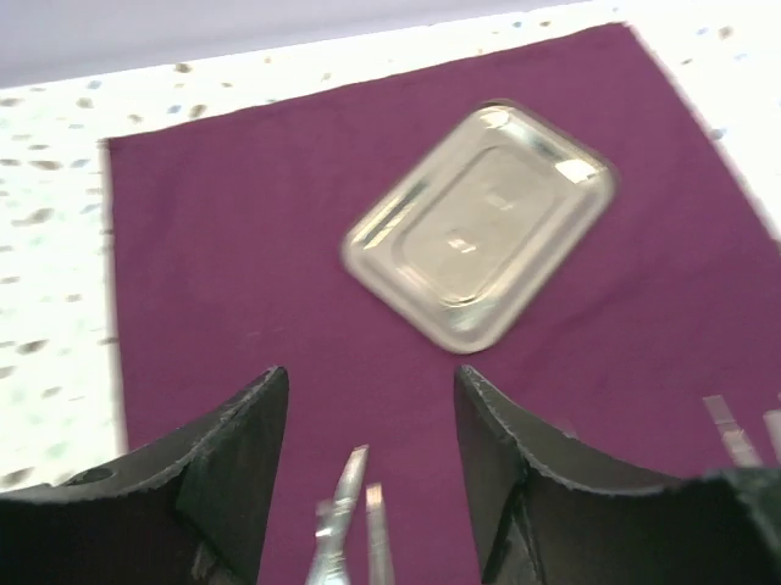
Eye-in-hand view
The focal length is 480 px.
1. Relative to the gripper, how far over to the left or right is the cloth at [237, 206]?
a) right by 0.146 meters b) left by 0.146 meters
b)
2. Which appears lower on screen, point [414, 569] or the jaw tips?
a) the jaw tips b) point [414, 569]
b)
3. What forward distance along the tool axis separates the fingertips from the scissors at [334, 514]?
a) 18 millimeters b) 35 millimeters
b)
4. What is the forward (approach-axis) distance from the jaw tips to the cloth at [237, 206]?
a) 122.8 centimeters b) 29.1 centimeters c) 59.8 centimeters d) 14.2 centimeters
b)
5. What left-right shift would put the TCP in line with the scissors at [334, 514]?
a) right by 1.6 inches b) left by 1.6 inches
b)
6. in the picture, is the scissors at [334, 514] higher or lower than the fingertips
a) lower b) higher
a)
